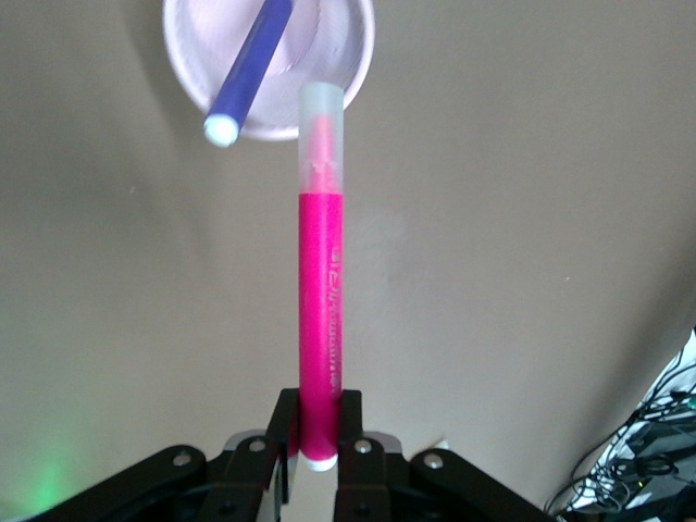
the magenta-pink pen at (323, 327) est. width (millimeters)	14
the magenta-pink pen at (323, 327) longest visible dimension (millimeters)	128
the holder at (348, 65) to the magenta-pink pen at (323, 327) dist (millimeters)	144
